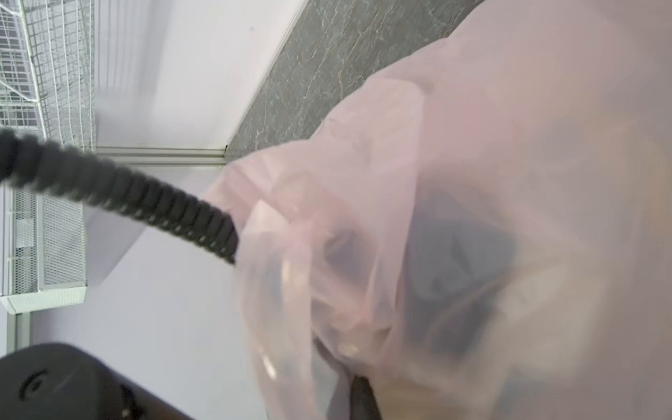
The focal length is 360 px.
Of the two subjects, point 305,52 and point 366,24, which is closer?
point 366,24

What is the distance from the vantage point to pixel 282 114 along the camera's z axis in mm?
580

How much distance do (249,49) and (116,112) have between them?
30.8 cm

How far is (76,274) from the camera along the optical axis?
23.90 inches

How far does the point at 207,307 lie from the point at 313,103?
1.633 ft

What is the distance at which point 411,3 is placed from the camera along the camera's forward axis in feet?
1.100

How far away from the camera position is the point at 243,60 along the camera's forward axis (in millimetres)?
625

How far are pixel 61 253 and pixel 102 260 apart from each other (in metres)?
0.128

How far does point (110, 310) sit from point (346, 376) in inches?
30.44

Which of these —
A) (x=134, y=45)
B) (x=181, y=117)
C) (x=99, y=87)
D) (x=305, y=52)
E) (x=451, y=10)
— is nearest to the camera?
(x=451, y=10)

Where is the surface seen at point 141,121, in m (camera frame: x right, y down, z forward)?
(-0.398, -0.170, 0.734)

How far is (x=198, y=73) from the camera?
0.636 m

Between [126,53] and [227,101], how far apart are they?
19.1 cm

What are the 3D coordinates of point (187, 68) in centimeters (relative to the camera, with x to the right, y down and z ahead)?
(-25.9, -23.2, 62.4)

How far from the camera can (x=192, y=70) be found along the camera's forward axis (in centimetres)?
63.0

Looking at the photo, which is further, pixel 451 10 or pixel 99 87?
pixel 99 87

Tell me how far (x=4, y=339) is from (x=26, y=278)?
0.150m

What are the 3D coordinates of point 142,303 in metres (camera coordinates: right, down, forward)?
(-0.389, 0.175, 0.736)

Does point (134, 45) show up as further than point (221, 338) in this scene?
No

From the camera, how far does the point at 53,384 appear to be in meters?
0.083

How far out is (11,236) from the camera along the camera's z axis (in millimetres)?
592

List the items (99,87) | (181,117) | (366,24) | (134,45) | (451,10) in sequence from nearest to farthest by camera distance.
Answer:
(451,10) < (366,24) < (134,45) < (99,87) < (181,117)

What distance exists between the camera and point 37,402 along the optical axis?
81 mm
